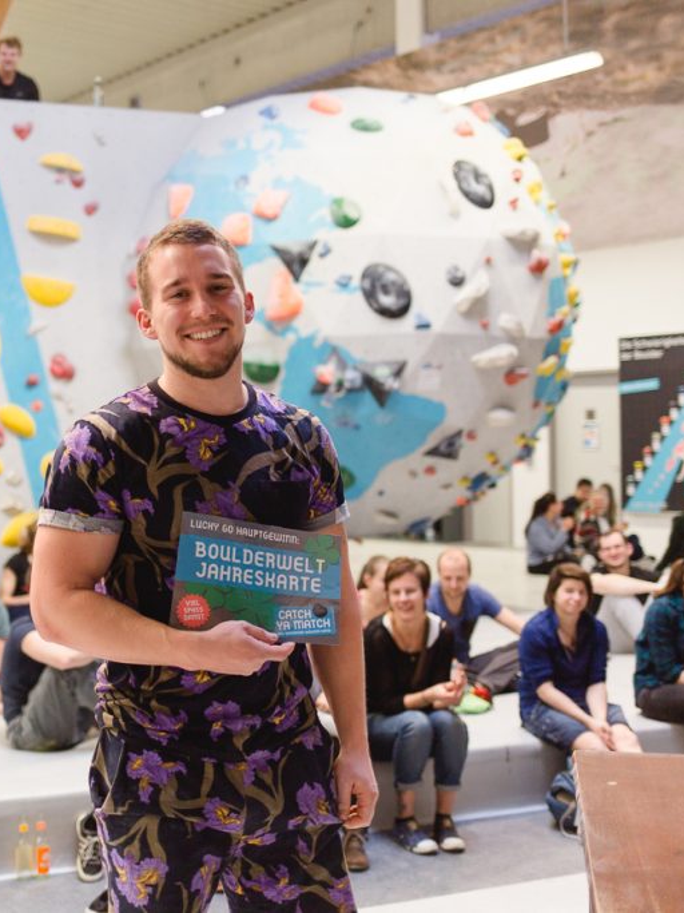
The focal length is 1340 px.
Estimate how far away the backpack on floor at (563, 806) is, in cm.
544.1
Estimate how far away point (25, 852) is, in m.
4.797
